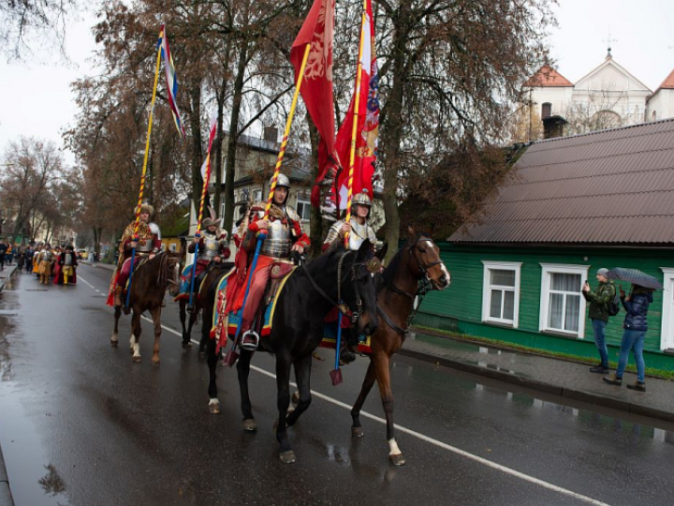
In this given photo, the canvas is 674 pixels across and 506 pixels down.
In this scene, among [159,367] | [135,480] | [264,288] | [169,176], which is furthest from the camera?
[169,176]

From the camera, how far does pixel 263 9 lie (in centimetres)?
1603

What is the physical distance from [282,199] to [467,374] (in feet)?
22.4

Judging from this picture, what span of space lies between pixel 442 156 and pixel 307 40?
8.97m

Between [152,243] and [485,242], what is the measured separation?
9897mm

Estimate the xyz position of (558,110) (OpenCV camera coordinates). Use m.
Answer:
(21.15, -13.64, 48.66)

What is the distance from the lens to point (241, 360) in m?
6.03

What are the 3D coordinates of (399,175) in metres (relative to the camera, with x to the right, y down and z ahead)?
(1.80, -2.23, 14.73)

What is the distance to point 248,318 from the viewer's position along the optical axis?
5484 millimetres

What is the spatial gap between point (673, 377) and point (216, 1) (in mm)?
16888

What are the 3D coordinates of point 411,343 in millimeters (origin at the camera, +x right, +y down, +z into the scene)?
(2044, 2481, 13984)

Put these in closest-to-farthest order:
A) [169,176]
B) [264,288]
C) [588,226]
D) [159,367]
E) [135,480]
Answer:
[135,480] → [264,288] → [159,367] → [588,226] → [169,176]

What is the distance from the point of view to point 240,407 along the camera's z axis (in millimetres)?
6727

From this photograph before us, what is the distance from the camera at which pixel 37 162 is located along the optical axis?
59.8 metres

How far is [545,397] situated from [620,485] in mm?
4386

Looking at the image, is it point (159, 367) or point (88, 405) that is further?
point (159, 367)

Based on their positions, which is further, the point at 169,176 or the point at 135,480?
the point at 169,176

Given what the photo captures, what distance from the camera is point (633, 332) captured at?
952cm

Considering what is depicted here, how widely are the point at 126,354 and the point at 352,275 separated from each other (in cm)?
630

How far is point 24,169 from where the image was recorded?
59656 mm

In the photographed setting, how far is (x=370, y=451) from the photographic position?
5359 millimetres

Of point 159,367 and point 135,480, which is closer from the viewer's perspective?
point 135,480

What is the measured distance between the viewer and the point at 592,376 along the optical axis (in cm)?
1071
